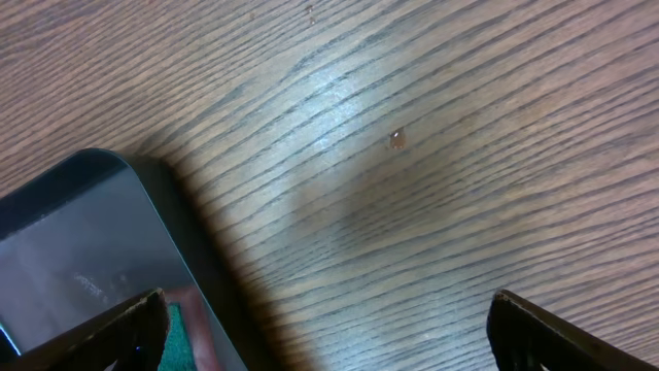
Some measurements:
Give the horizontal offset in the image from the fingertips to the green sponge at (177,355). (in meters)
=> 0.100 m to the left
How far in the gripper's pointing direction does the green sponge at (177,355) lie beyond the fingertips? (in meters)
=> around 0.081 m
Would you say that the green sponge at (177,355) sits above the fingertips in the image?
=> no
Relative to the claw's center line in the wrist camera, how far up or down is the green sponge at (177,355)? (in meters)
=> 0.124 m down
